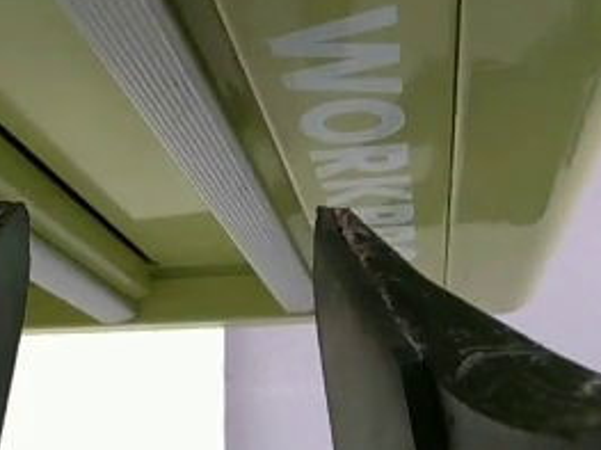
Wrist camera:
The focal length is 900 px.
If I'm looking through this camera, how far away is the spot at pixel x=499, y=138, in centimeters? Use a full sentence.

Measured from the camera, the spot at pixel x=499, y=138 is 15 centimeters away.

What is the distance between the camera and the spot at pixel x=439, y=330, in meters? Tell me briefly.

The spot at pixel x=439, y=330 sits 0.09 meters from the camera.

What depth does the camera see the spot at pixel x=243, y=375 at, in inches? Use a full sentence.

The spot at pixel x=243, y=375 is at a depth of 34 inches.

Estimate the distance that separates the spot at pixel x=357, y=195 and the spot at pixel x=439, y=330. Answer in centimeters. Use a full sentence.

The 3D distance between the spot at pixel x=357, y=195 and the spot at pixel x=439, y=330 comes to 9 centimeters.

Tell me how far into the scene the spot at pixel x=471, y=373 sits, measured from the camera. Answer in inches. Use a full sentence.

The distance from the camera to the spot at pixel x=471, y=373 is 3 inches.

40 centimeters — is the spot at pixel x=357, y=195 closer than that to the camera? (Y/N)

Y

